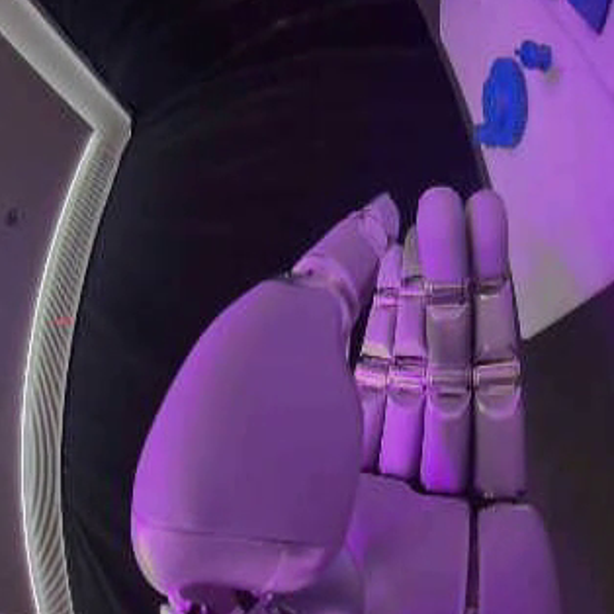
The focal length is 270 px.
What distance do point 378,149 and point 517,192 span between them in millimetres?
609

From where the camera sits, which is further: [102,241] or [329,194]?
[102,241]

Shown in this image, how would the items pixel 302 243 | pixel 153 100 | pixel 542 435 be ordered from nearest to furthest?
pixel 542 435 < pixel 302 243 < pixel 153 100

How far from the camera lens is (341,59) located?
2.842 ft

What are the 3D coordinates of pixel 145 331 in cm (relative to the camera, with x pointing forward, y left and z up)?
(86.7, 59.7, -6.9)

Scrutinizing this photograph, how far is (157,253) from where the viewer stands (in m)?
0.945

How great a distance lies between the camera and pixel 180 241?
90.1 cm

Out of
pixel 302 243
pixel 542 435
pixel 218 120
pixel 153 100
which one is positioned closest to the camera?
pixel 542 435

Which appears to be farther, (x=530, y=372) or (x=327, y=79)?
(x=327, y=79)

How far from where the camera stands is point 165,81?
1.255 m

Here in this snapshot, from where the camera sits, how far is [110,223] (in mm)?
1211

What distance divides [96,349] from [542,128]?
1.460m

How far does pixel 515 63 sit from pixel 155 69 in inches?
67.76

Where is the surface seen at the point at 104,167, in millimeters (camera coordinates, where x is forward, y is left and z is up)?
(1309, 1299, 711)

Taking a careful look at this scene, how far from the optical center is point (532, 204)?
15.0cm

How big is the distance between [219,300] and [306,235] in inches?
11.65

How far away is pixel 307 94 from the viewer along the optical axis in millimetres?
867

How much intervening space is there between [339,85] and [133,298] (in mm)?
1034

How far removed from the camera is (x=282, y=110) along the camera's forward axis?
88.7cm

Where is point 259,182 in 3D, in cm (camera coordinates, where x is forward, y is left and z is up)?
(82.4, 16.1, 32.8)

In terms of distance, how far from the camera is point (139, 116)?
143.9cm

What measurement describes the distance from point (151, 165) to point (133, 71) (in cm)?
56.4

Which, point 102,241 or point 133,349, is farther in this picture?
point 102,241
